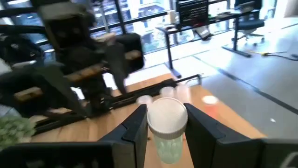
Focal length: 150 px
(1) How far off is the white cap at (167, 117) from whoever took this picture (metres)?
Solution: 0.094 metres
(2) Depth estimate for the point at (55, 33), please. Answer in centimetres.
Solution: 18.8 centimetres
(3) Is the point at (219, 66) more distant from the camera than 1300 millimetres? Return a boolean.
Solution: True
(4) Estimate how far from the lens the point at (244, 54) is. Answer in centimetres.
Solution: 277.6 centimetres
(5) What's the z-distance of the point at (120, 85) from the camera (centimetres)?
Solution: 19.0 centimetres
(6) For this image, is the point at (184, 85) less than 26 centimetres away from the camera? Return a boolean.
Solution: False
